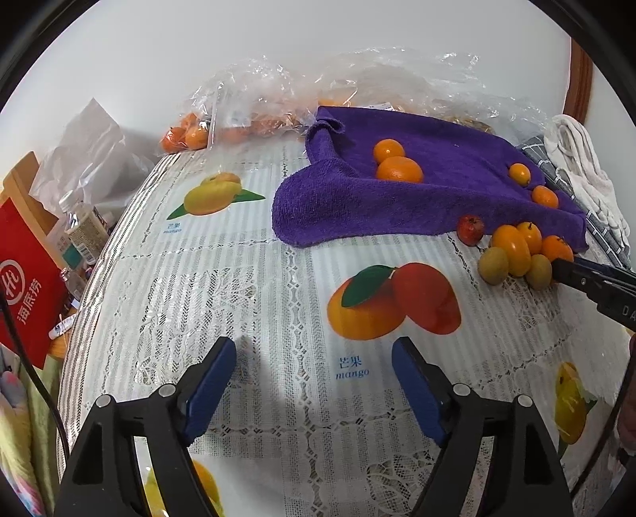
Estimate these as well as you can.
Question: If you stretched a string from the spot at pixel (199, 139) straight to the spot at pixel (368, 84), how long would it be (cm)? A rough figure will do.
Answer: 25 cm

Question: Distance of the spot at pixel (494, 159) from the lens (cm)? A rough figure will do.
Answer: 26 cm

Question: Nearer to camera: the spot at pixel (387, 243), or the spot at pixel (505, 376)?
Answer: The spot at pixel (505, 376)

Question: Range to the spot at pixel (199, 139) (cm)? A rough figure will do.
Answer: 26 cm

